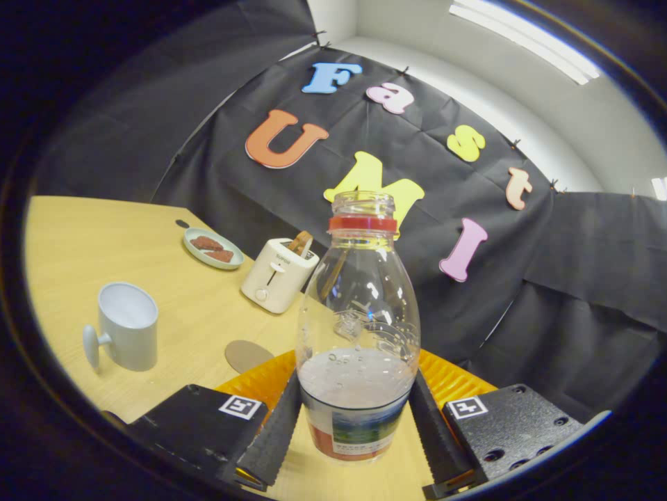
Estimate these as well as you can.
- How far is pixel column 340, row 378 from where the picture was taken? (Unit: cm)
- 7.9 cm
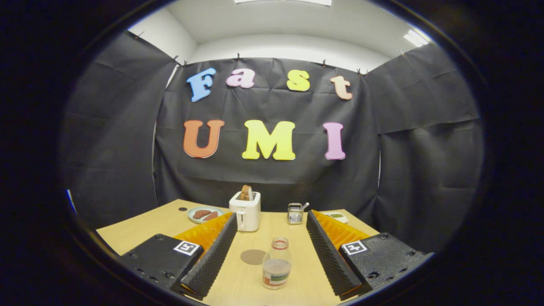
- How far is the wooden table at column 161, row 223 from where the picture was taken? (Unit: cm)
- 42.5 cm
